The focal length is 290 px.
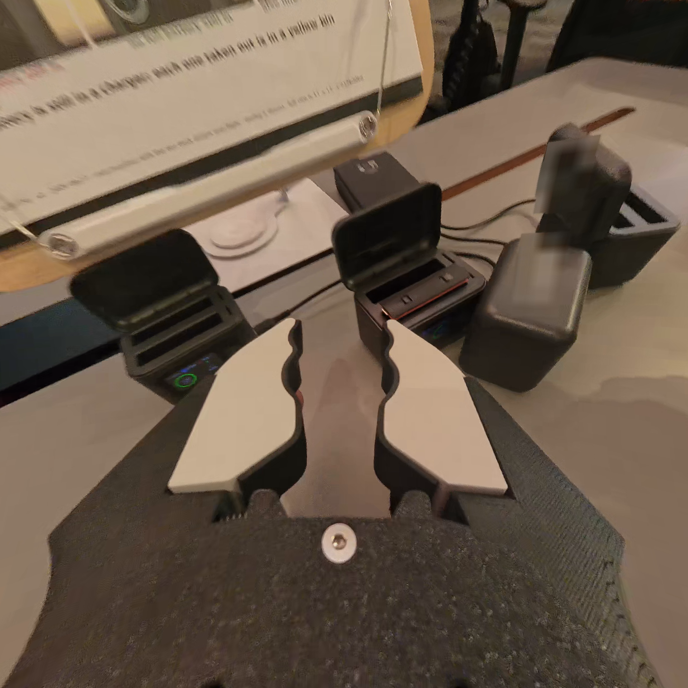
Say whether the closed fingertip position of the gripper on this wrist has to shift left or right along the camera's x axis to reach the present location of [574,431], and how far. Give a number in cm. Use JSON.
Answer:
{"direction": "right", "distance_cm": 13.4}

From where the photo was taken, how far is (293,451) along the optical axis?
0.070m

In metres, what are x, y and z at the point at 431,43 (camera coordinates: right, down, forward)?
(0.061, -0.209, 0.201)

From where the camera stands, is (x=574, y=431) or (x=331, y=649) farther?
(x=574, y=431)

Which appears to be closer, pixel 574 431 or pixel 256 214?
pixel 574 431

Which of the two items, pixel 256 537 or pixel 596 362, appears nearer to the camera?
pixel 256 537

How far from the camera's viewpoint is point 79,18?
137 mm

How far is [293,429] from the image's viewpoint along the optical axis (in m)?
0.074

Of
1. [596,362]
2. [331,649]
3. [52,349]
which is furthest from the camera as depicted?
[52,349]

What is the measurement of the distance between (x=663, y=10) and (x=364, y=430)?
39.32 inches

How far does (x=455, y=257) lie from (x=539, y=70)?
128.48 inches

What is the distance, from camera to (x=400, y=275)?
18.9 centimetres

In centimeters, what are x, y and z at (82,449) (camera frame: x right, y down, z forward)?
(-18.3, 7.4, 20.2)

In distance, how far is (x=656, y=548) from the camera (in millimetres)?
134

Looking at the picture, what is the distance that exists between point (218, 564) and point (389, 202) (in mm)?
175

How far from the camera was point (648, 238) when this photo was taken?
184 mm

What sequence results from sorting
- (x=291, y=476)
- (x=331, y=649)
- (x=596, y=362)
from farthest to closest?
1. (x=596, y=362)
2. (x=291, y=476)
3. (x=331, y=649)

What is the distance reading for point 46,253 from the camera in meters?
0.162

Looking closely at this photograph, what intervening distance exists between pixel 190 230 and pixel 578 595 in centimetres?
39.6

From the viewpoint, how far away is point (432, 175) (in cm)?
34.8

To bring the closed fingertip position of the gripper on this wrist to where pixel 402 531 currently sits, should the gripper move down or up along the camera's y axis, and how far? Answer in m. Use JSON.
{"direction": "down", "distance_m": 0.042}

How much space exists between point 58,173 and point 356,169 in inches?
10.29

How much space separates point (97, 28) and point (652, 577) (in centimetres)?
36.3

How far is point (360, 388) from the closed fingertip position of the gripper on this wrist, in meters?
0.071

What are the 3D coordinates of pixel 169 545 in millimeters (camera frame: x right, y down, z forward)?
(-31, 36, 52)

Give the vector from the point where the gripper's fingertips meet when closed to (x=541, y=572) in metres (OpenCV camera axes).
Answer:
(0.035, 0.048, -0.094)

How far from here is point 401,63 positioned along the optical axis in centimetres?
19.4
